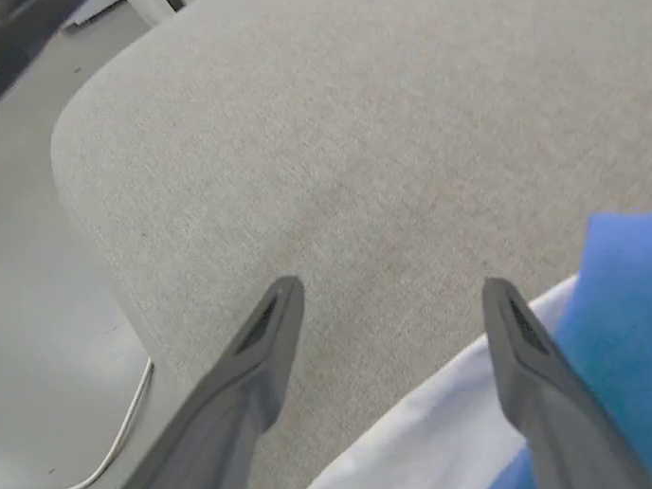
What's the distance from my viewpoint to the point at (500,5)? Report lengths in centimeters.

31.1

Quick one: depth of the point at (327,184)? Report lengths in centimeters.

26.5

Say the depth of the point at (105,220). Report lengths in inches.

12.8

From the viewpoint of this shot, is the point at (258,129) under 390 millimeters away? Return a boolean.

True

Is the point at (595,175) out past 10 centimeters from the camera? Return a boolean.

True

